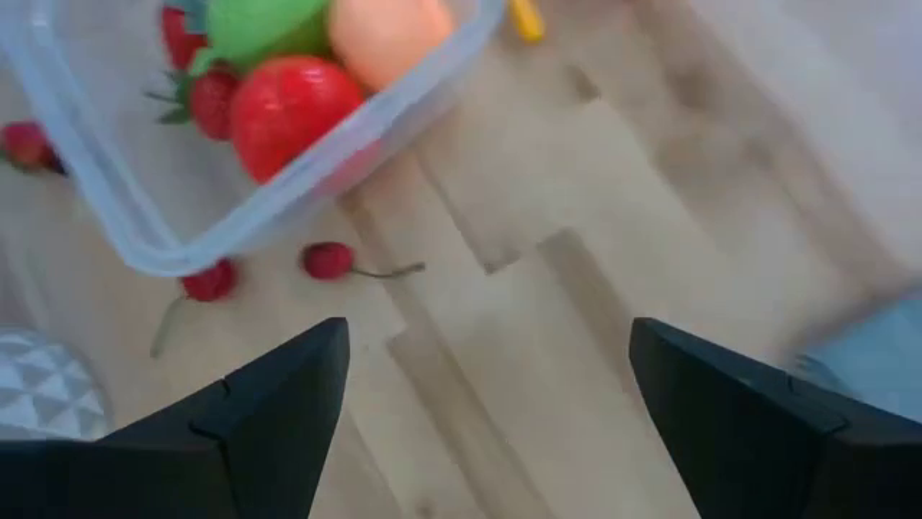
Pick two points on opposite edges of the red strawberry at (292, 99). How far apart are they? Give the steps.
True size ≈ 5.3 cm
Edge pixels: (235, 146), (337, 63)
Size in pixels = √((337 - 235)² + (146 - 63)²) = 132 px
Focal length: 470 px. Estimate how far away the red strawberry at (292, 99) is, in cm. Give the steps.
Depth = focal length × true size / size in pixels = 470 × 5.3 / 132 = 18.9 cm
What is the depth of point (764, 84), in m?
0.204
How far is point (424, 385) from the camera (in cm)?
21.2
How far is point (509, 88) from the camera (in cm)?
22.3
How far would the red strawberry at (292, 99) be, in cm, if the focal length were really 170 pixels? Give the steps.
Depth = focal length × true size / size in pixels = 170 × 5.3 / 132 = 6.8 cm
